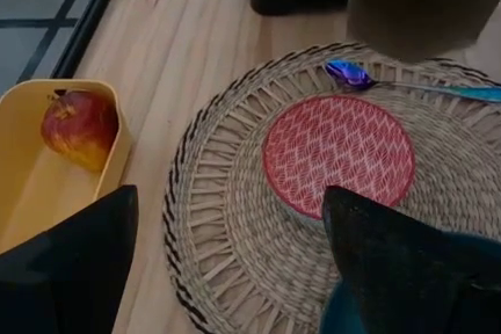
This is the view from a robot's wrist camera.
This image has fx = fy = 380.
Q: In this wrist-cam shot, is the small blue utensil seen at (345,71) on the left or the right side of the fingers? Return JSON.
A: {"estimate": "right"}
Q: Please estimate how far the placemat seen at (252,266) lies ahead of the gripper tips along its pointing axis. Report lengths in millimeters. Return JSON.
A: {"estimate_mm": 180}
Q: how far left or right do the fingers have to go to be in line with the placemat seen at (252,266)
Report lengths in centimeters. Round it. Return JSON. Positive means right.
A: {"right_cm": 3}
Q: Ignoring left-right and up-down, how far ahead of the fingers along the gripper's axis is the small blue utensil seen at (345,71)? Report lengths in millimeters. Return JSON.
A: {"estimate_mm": 306}
